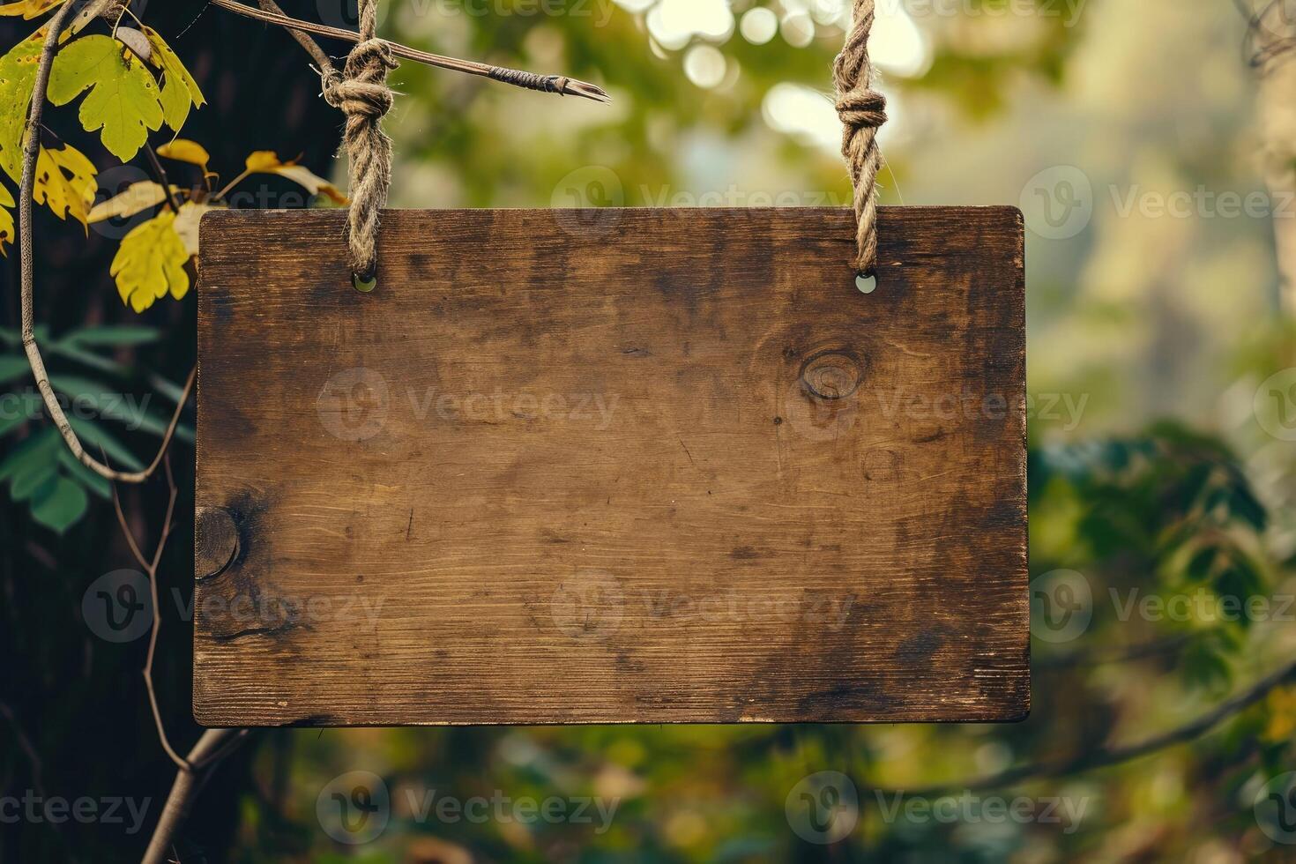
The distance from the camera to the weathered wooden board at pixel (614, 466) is 52cm.
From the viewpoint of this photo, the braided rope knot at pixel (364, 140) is 53cm away.
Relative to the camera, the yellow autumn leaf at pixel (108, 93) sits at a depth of 57cm.
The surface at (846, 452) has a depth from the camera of 52cm.
